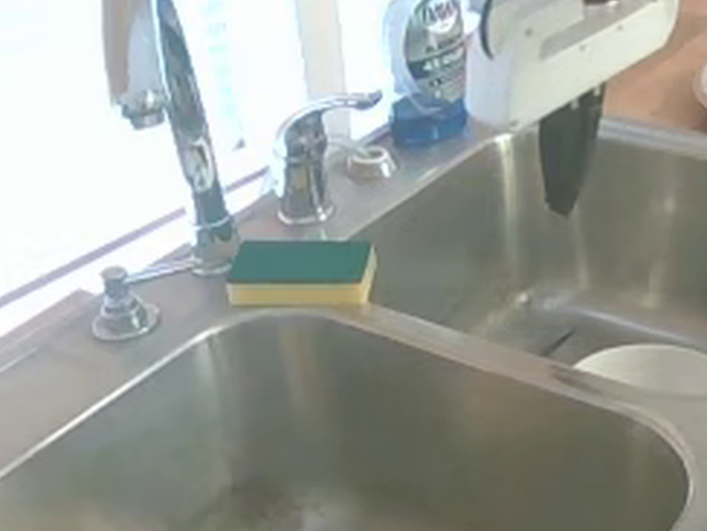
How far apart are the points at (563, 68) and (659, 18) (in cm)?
11.6
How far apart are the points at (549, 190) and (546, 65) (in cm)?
13.0
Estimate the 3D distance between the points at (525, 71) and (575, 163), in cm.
12.1
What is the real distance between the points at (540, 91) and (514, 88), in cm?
2.9
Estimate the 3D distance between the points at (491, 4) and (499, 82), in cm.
4.7
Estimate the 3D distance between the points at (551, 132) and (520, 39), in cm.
11.7
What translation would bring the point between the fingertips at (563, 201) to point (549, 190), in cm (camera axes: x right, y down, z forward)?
-1.1, -0.7, -1.0
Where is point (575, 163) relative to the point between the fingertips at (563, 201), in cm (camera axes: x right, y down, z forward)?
0.7, -2.3, -3.2
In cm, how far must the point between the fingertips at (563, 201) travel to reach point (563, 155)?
4.9
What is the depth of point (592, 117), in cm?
78.4
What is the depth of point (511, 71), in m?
0.671
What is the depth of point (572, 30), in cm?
71.1
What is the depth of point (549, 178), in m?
0.803
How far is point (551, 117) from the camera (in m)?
0.765
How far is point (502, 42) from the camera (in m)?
0.667
